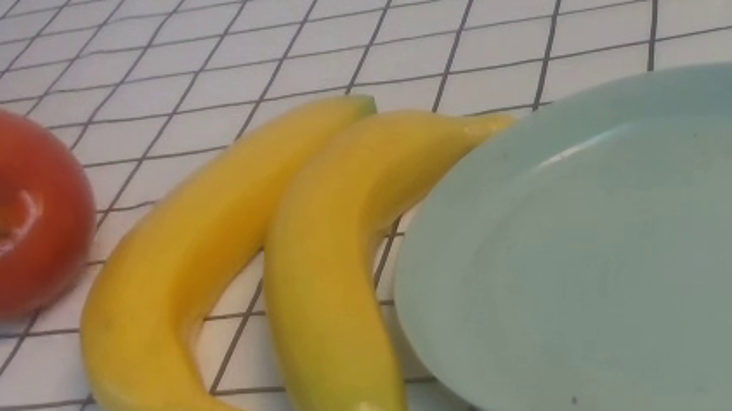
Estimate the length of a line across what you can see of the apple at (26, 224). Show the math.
Physical span ≈ 7.5 cm
Edge pixels: (26, 118), (26, 314)
Apparent span = 314 − 118 = 196 px
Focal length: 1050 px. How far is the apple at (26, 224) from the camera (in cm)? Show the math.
Depth = focal length × physical span ÷ apparent span = 1050 × 7.5 ÷ 196 = 40.2 cm
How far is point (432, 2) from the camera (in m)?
0.540
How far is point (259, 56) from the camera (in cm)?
54.6
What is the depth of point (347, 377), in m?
0.290
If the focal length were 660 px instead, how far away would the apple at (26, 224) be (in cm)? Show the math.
Depth = focal length × physical span ÷ apparent span = 660 × 7.5 ÷ 196 = 25.3 cm
